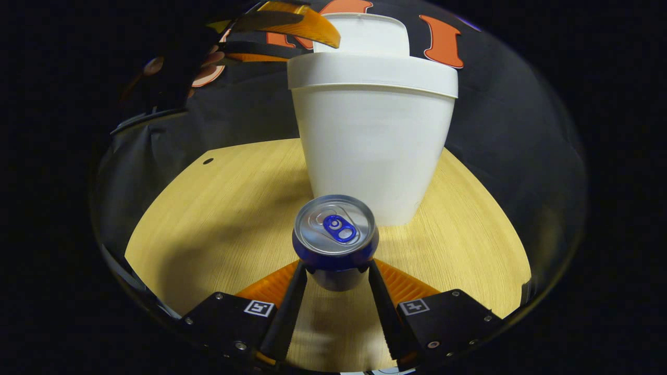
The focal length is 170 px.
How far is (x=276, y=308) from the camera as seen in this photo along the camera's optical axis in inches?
2.63

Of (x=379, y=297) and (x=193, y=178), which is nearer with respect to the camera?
(x=379, y=297)

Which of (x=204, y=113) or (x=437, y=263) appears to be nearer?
(x=437, y=263)

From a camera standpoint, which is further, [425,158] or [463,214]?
[463,214]

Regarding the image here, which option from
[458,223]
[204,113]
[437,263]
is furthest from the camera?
[204,113]

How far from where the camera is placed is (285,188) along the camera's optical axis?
0.353 meters

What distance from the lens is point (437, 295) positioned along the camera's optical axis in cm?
6.2

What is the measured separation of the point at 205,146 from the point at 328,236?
2.641 feet

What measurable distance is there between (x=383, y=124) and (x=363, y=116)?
2.1 centimetres

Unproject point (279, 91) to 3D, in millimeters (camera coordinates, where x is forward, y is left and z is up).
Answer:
(431, 181, 376)

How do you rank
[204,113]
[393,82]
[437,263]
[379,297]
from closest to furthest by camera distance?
[379,297], [393,82], [437,263], [204,113]

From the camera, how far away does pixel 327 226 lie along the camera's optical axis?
98mm

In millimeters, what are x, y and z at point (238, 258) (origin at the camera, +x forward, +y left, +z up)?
(223, 157, -122)

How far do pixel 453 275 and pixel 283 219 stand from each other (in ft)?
0.996

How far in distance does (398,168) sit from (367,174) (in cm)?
3.8

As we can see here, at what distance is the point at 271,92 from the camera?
0.433 metres

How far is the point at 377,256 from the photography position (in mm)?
218

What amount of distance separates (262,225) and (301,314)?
0.184 meters

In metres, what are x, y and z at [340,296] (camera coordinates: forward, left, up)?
(0.172, -0.007, -0.147)

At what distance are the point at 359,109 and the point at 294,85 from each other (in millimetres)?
70

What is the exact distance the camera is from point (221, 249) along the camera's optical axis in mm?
234

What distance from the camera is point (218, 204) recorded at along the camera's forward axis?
0.333 meters

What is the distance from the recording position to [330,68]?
0.344 ft
